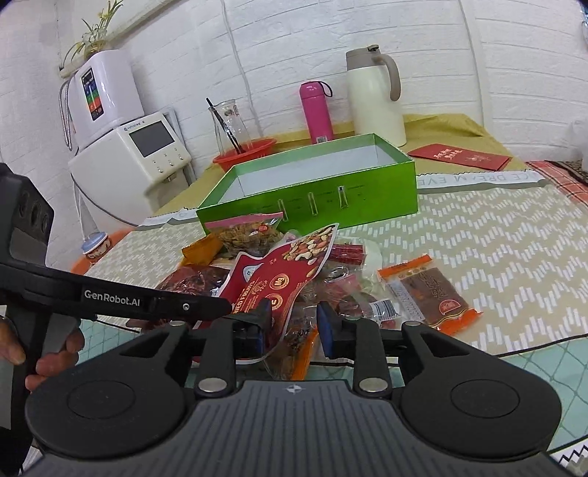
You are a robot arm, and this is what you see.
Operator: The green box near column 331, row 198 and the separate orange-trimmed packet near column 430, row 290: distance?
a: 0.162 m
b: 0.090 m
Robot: a: 0.162 m
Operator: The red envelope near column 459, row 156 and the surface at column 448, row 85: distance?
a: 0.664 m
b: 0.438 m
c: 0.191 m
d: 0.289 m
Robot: d: 0.289 m
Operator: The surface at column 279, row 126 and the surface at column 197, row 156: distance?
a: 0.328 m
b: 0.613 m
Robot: a: 0.328 m
